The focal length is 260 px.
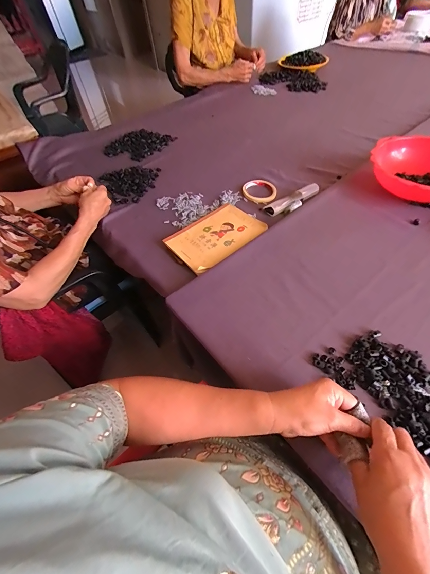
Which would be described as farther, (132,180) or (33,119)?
(33,119)

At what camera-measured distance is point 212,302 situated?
1.588 feet

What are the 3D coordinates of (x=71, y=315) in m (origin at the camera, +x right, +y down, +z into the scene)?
(-0.368, 0.073, 0.665)

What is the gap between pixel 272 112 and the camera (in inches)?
44.55

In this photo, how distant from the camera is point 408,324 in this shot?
17.52 inches

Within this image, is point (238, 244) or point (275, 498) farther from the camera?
point (238, 244)

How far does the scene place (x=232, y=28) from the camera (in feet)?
4.421

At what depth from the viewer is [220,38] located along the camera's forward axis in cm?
131.9

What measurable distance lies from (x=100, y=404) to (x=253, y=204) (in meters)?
0.599

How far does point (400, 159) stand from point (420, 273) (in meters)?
0.362

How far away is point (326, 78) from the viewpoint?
4.190ft

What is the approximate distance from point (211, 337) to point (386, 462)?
27.6 centimetres

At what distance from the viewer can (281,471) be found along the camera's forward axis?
1.167 feet

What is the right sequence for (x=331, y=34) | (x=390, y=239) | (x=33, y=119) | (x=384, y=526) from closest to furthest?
1. (x=384, y=526)
2. (x=390, y=239)
3. (x=33, y=119)
4. (x=331, y=34)

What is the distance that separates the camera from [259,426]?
31.1 cm

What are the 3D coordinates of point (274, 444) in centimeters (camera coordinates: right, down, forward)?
(9.2, 24.6, 40.5)

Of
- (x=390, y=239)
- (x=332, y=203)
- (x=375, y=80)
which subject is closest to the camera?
(x=390, y=239)

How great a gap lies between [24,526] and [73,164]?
1.070 metres

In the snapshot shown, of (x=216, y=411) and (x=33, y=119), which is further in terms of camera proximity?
(x=33, y=119)

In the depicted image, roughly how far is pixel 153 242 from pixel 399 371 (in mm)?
545

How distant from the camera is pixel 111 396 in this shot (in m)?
0.311

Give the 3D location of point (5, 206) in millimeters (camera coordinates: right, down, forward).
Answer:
(-515, -197, 638)

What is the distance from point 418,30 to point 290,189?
219.7 centimetres
